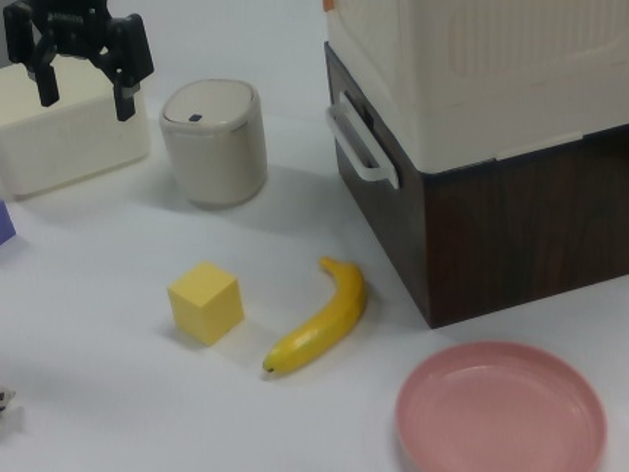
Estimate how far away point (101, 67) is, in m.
0.823
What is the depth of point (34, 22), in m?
0.839
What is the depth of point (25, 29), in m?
0.862
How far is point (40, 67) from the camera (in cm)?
86.6
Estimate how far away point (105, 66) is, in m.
0.823
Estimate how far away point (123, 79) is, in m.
0.826
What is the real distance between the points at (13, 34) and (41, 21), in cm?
4.1
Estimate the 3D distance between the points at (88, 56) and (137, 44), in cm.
4.9
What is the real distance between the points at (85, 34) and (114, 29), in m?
0.035
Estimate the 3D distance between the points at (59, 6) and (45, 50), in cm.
6.9
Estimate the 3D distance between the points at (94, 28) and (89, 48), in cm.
2.0
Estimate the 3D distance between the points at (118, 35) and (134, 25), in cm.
1.9
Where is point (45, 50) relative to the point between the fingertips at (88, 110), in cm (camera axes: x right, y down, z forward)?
-3.3, -5.5, -3.7
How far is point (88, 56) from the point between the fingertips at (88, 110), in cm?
7.5
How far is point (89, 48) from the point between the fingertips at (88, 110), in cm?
8.3
